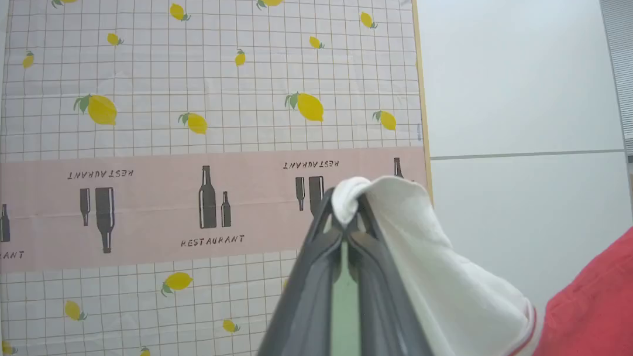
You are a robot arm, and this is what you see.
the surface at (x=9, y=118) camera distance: 73 cm
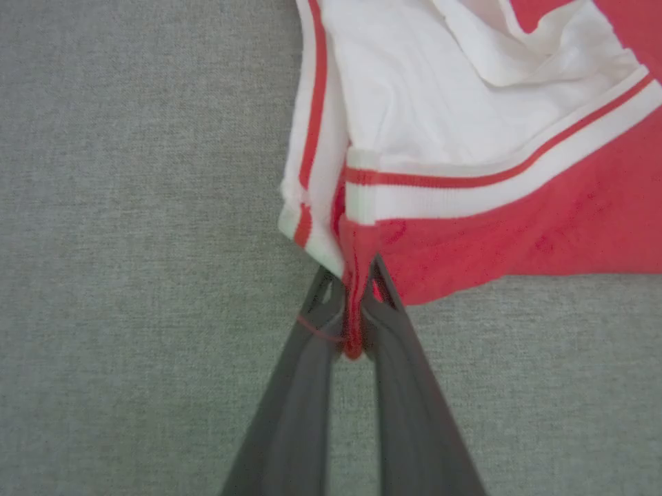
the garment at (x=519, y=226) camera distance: 13 cm
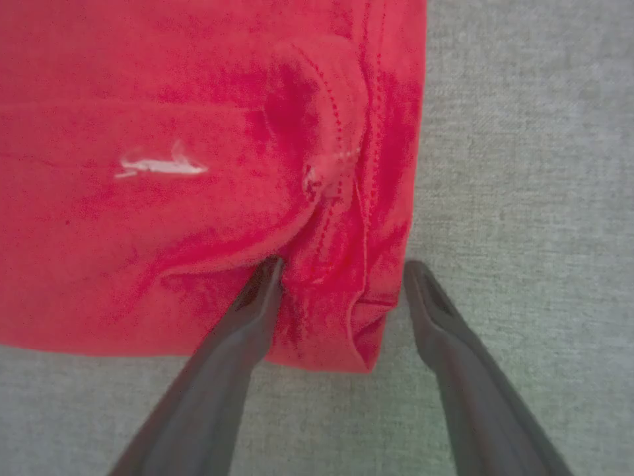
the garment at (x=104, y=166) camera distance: 11 cm
